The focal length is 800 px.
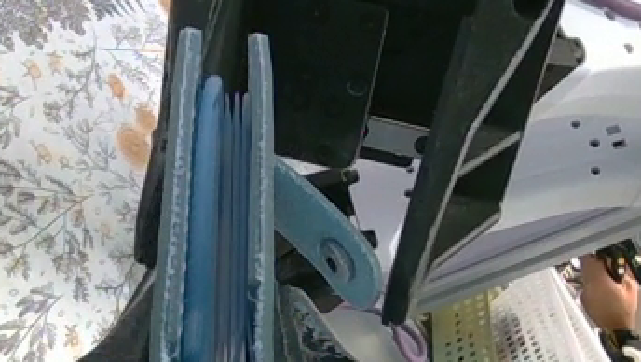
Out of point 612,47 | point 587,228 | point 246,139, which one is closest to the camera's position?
point 246,139

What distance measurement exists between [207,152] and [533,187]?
429mm

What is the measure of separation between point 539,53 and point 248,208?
0.404ft

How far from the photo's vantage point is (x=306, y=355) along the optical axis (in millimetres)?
103

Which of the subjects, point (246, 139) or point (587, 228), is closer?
point (246, 139)

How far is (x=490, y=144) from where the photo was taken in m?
0.21

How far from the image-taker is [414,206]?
0.574 feet

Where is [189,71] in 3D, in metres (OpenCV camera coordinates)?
(-0.021, -0.017, 0.124)

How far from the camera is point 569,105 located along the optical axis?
39.0cm

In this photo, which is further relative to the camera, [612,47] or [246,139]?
[612,47]

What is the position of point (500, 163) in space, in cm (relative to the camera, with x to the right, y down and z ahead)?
(4.8, -0.5, 22.5)

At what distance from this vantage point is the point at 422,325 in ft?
3.25

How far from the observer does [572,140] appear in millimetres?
518

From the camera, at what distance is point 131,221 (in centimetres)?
58.1

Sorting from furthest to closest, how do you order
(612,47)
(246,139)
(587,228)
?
1. (587,228)
2. (612,47)
3. (246,139)

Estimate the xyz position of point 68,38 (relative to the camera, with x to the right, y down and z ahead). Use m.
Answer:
(-0.198, -0.111, 0.611)

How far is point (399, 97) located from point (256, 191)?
0.13 meters

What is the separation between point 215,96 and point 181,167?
0.75 inches

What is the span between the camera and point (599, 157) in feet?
1.69

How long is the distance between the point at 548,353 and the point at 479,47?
75.8 centimetres

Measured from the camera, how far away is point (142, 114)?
65.7 cm

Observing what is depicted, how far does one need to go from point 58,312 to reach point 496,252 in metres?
0.54
